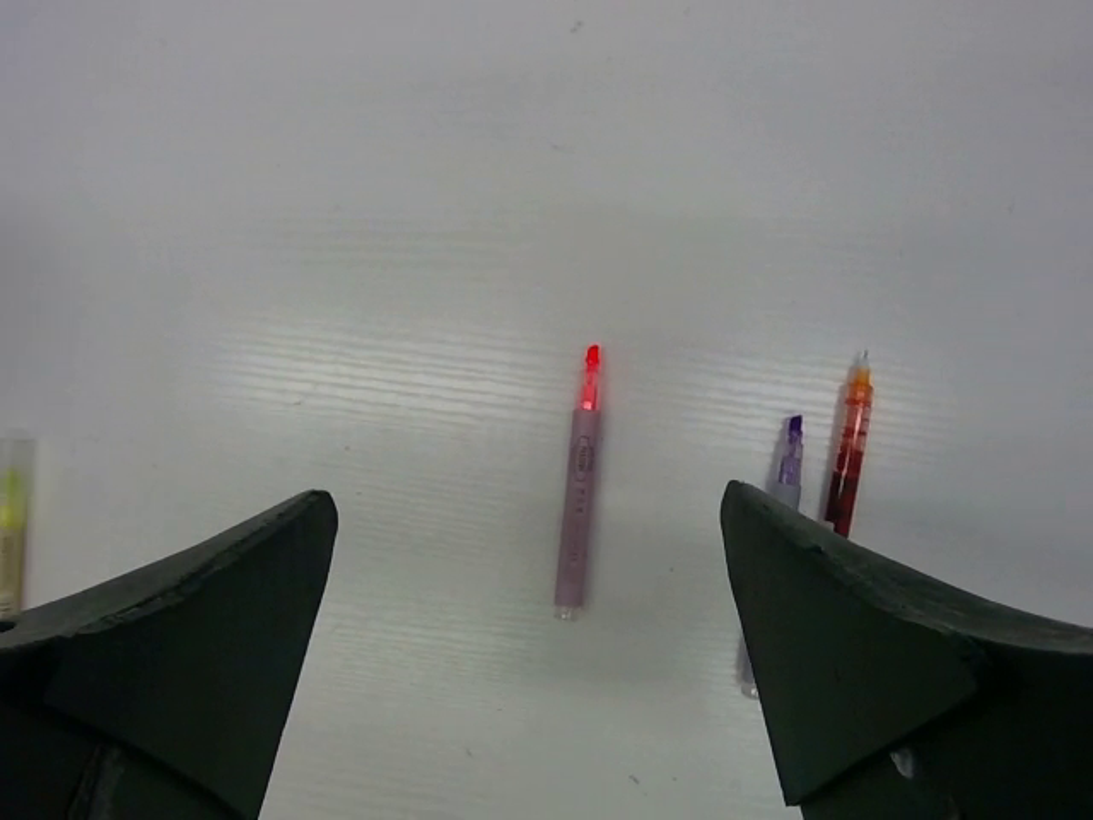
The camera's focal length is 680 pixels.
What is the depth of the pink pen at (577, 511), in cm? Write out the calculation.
Real size ≈ 10.7 cm
Edges: (567, 619), (594, 346)
Size in the image = √((594 - 567)² + (619 - 346)²) = 274 px
Depth = focal length × real size / size in the image = 680 × 10.7 / 274 = 26.6 cm
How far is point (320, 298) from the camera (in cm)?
28.1
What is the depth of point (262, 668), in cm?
11.1
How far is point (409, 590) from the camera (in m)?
0.272
